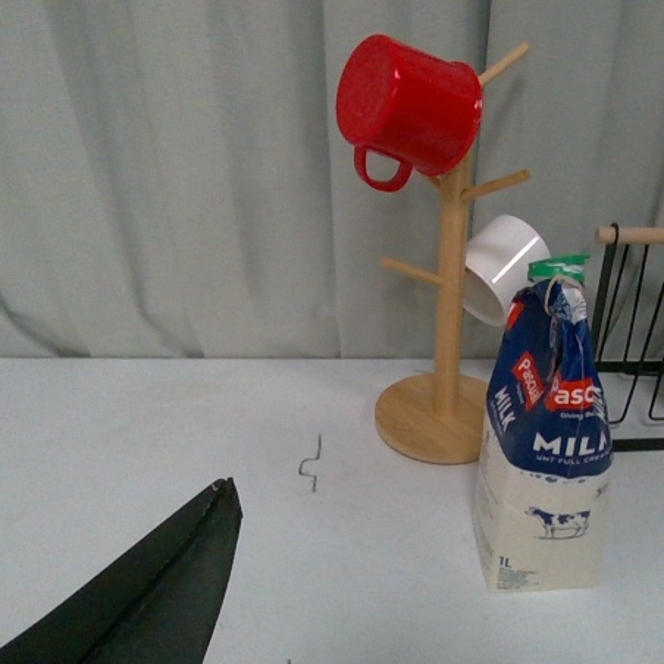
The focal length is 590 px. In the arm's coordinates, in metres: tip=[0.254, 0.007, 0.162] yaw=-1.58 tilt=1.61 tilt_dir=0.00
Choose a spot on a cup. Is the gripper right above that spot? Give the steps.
Cup: at (407, 103)
Where the gripper would land: below the image
Gap right in the image ≈ -0.016 m
Gap up in the image ≈ 0.293 m
Image right, in the arm's axes = (cos(yaw), sin(yaw)) = (cos(-1.58), sin(-1.58)) = (-0.009, -1.000)
Image up, in the arm's axes = (-sin(yaw), cos(yaw)) = (1.000, -0.009)
Move = gap right · image right + gap up · image up = -0.016 · (-0.009, -1.000) + 0.293 · (1.000, -0.009) = (0.293, 0.013) m
New position = tip + move = (0.254, 0.007) + (0.293, 0.013) = (0.547, 0.020) m
Distance to move = √(0.293² + 0.013²) = 0.293 m
Lined up (within 0.02 m)? 0.293 ≥ 0.02, so no
